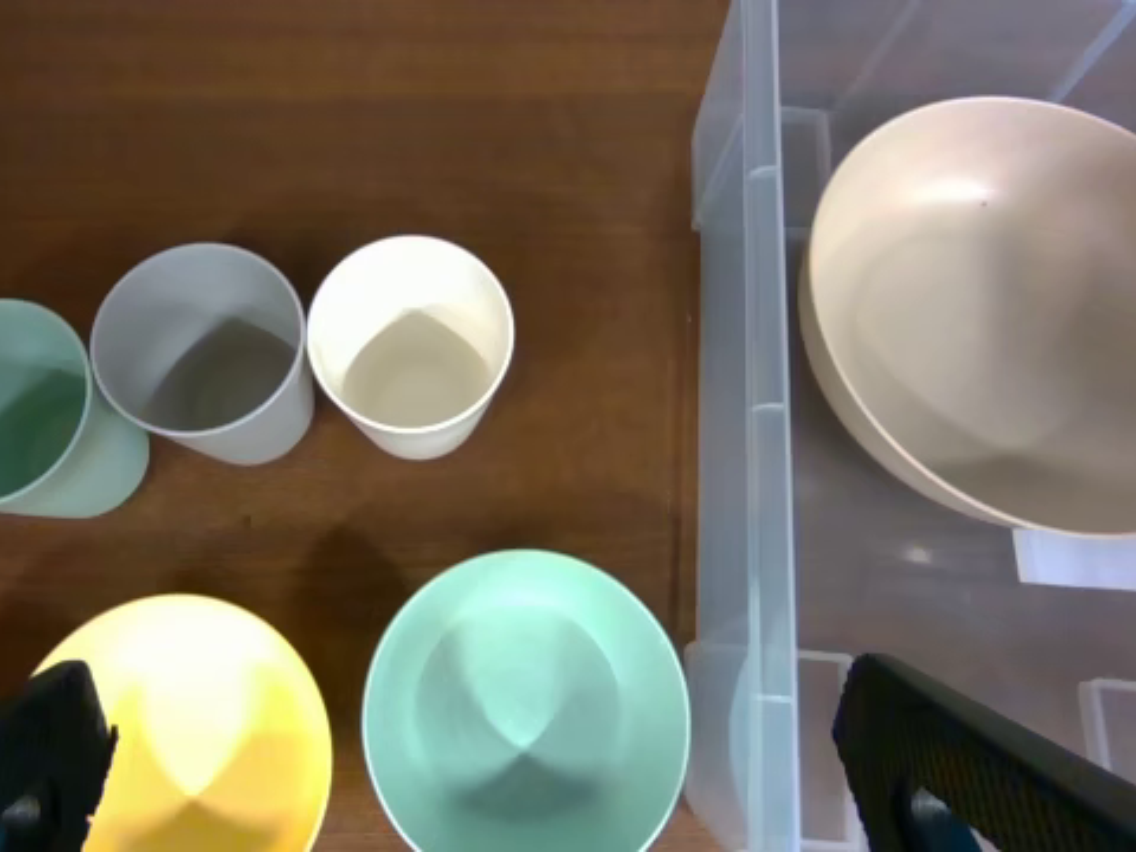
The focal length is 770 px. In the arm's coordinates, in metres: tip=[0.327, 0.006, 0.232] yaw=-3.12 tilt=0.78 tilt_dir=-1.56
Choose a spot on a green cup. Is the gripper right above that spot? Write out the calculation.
Green cup: pixel (528, 689)
Spot straight below the gripper: (470, 688)
Error right in the picture ≈ 0.025 m
Error up in the picture ≈ 0.000 m
Picture right, in the arm's axes = (cos(yaw), sin(yaw)) = (cos(-3.12), sin(-3.12)) = (-1.000, -0.022)
Picture up, in the arm's axes = (-sin(yaw), cos(yaw)) = (0.022, -1.000)
Move = error right × picture right + error up × picture up = 0.025 × (-1.000, -0.022) + 0.000 × (0.022, -1.000) = (-0.025, -0.001) m
New position = tip + move = (0.327, 0.006) + (-0.025, -0.001) = (0.302, 0.005) m
Length of the move = √((-0.025)² + (-0.001)²) = 0.025 m
Lined up (within 0.02 m)? 0.025 ≥ 0.02, so no
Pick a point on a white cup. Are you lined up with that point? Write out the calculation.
White cup: pixel (412, 320)
Spot straight below the gripper: (470, 688)
Error right in the picture ≈ -0.028 m
Error up in the picture ≈ 0.158 m
Picture right, in the arm's axes = (cos(yaw), sin(yaw)) = (cos(-3.12), sin(-3.12)) = (-1.000, -0.022)
Picture up, in the arm's axes = (-sin(yaw), cos(yaw)) = (0.022, -1.000)
Move = error right × picture right + error up × picture up = -0.028 × (-1.000, -0.022) + 0.158 × (0.022, -1.000) = (0.031, -0.157) m
New position = tip + move = (0.327, 0.006) + (0.031, -0.157) = (0.358, -0.151) m
Length of the move = √(0.031² + (-0.157)²) = 0.160 m
Lined up (within 0.02 m)? 0.160 ≥ 0.02, so no
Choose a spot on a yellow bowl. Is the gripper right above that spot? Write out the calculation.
Yellow bowl: pixel (218, 784)
Spot straight below the gripper: (470, 688)
Error right in the picture ≈ -0.102 m
Error up in the picture ≈ -0.038 m
Picture right, in the arm's axes = (cos(yaw), sin(yaw)) = (cos(-3.12), sin(-3.12)) = (-1.000, -0.022)
Picture up, in the arm's axes = (-sin(yaw), cos(yaw)) = (0.022, -1.000)
Move = error right × picture right + error up × picture up = -0.102 × (-1.000, -0.022) + (-0.038) × (0.022, -1.000) = (0.101, 0.040) m
New position = tip + move = (0.327, 0.006) + (0.101, 0.040) = (0.428, 0.046) m
Length of the move = √(0.101² + 0.040²) = 0.109 m
Lined up (within 0.02 m)? 0.109 ≥ 0.02, so no
